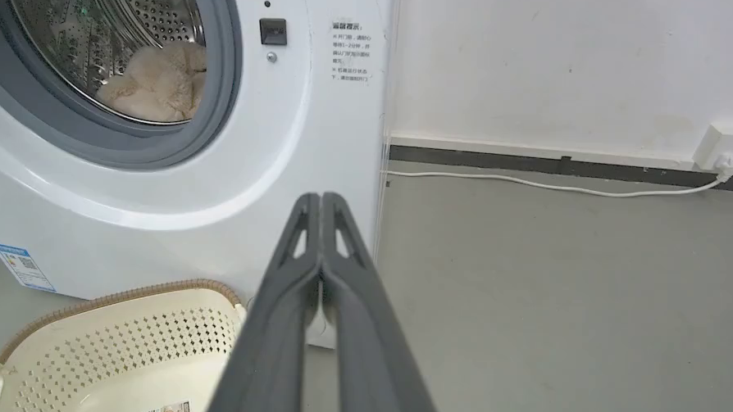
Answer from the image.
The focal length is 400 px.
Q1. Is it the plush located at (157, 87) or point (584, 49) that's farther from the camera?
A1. I'd go with point (584, 49).

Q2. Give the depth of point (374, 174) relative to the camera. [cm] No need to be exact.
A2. It's about 38 cm away.

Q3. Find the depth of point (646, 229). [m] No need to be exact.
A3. Point (646, 229) sits about 0.86 m away.

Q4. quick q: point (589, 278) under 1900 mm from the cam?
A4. Yes.

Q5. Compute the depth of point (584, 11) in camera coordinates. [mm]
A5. 758 mm or so.

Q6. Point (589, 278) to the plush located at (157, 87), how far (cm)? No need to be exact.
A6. Looks like 79 cm.

